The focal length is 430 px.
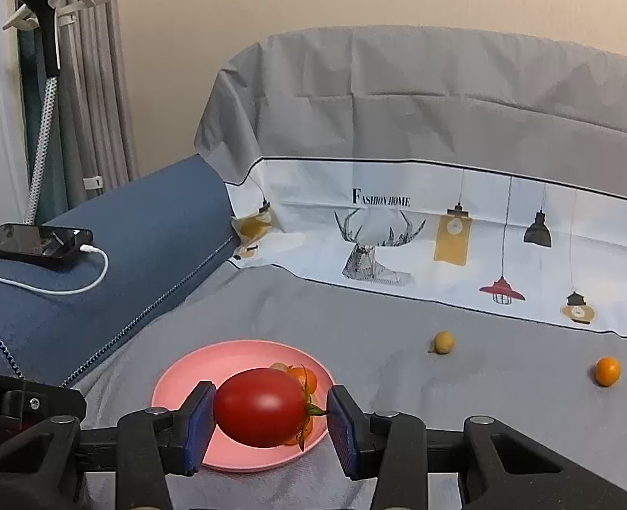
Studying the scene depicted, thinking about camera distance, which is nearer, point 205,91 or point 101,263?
point 101,263

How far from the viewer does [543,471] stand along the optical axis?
0.069 meters

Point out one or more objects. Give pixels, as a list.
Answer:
- plate [186, 385]

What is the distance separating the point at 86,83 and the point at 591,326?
3.935 feet

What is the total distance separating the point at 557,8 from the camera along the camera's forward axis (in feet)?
2.311

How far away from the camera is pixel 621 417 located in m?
0.392

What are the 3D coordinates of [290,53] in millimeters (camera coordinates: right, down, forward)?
(-38, -401, 785)

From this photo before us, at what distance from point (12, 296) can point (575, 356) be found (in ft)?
2.296

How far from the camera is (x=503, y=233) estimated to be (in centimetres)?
73.9

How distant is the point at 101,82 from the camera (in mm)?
981

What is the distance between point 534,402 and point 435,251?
366 millimetres

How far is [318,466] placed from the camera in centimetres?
37.0

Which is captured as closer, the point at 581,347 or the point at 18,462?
the point at 18,462

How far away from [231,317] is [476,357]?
0.340 metres

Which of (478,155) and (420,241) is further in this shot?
(420,241)

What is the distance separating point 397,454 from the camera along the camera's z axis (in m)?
0.077

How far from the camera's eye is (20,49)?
79.4cm

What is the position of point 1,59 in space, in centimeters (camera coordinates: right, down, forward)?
(-81.4, -55.5, 84.0)
